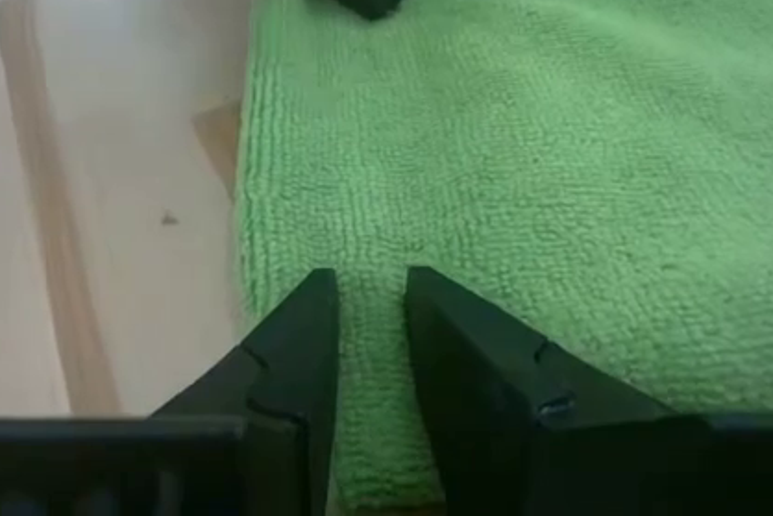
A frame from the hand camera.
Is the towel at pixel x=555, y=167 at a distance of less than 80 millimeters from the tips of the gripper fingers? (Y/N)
Y
